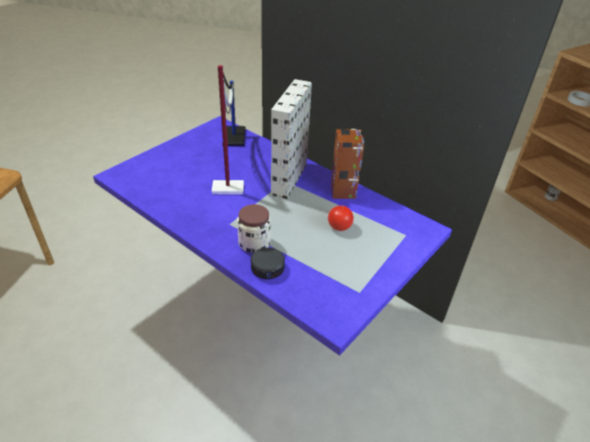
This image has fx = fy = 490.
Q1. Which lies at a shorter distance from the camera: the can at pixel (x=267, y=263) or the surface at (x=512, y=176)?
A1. can at pixel (x=267, y=263)

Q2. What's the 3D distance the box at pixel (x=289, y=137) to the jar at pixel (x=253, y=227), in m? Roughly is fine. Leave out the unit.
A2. 0.3

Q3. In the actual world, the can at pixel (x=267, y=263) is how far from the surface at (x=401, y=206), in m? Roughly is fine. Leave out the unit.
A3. 0.5

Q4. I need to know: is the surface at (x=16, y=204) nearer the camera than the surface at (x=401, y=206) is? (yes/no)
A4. no

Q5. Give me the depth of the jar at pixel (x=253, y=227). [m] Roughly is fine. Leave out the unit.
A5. 1.2

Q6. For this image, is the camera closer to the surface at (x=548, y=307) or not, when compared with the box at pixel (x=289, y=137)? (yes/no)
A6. no

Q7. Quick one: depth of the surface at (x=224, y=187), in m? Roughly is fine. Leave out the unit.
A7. 1.5

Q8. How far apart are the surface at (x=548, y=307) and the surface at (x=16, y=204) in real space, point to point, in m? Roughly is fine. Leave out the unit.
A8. 2.5

